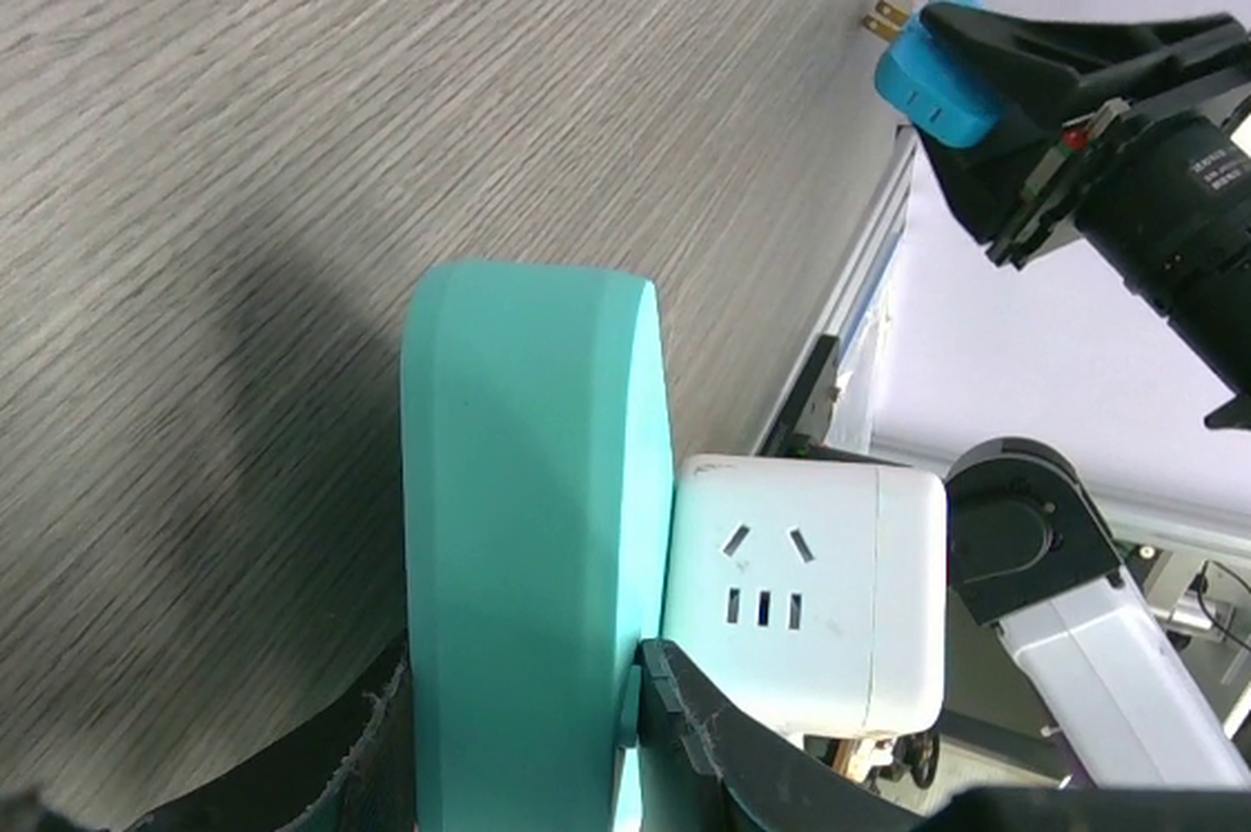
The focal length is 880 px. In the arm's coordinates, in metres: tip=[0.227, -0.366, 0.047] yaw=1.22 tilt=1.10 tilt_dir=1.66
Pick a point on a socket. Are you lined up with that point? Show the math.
Socket: pixel (804, 583)
Going straight down, the gripper lands at: (361, 589)
Gap right in the picture ≈ 0.056 m
Gap up in the picture ≈ -0.008 m
Picture right, in the arm's axes = (cos(yaw), sin(yaw)) = (cos(1.22), sin(1.22)) = (0.344, 0.939)
Picture up, in the arm's axes = (-sin(yaw), cos(yaw)) = (-0.939, 0.344)
Move = gap right × picture right + gap up × picture up = 0.056 × (0.344, 0.939) + (-0.008) × (-0.939, 0.344) = (0.027, 0.050) m
Goal = tip + move = (0.227, -0.366) + (0.027, 0.050) = (0.254, -0.316) m
Distance to move = √(0.027² + 0.050²) = 0.057 m
Lined up (within 0.02 m)? 0.057 ≥ 0.02, so no
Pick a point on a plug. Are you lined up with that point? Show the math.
Plug: pixel (949, 72)
Going straight down, the gripper lands at: (361, 589)
Gap right in the picture ≈ 0.330 m
Gap up in the picture ≈ 0.091 m
Picture right, in the arm's axes = (cos(yaw), sin(yaw)) = (cos(1.22), sin(1.22)) = (0.344, 0.939)
Picture up, in the arm's axes = (-sin(yaw), cos(yaw)) = (-0.939, 0.344)
Move = gap right × picture right + gap up × picture up = 0.330 × (0.344, 0.939) + 0.091 × (-0.939, 0.344) = (0.028, 0.341) m
Goal = tip + move = (0.227, -0.366) + (0.028, 0.341) = (0.255, -0.025) m
Distance to move = √(0.028² + 0.341²) = 0.342 m
Lined up (within 0.02 m)? 0.342 ≥ 0.02, so no
